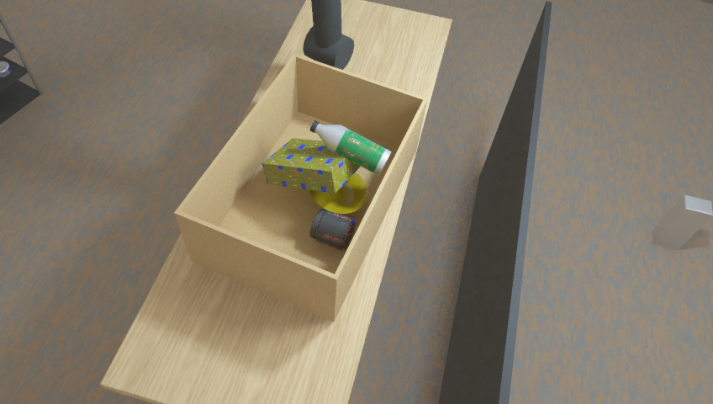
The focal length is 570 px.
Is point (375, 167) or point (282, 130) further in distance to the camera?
point (282, 130)

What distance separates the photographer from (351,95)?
5.345ft

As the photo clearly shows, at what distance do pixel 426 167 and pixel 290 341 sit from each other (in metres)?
1.58

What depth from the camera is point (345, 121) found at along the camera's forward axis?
172.3 centimetres

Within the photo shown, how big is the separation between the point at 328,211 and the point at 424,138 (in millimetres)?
1515

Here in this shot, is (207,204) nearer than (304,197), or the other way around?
(207,204)

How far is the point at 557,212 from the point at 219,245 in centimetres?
184.1

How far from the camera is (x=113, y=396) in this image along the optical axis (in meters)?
2.06

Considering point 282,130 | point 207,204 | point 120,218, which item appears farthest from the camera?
point 120,218

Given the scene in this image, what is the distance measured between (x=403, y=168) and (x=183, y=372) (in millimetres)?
761

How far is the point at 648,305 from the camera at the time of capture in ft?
7.90

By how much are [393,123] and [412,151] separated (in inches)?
3.92

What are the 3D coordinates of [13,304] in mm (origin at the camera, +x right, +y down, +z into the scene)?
(-1350, 403, 2243)

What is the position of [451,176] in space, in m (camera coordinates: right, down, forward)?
(0.461, -0.124, 2.748)

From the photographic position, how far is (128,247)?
242.1cm

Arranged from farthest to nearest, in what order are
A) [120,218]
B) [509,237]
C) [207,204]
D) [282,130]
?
[120,218]
[282,130]
[509,237]
[207,204]

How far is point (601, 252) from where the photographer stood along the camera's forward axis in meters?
2.54

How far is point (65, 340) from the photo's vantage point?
2172 mm

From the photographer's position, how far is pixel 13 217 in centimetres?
247.1

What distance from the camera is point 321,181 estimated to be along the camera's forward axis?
141.1cm

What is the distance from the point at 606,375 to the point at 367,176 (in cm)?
133.3

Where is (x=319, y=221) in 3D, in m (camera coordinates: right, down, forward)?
(-0.095, 0.050, 1.448)
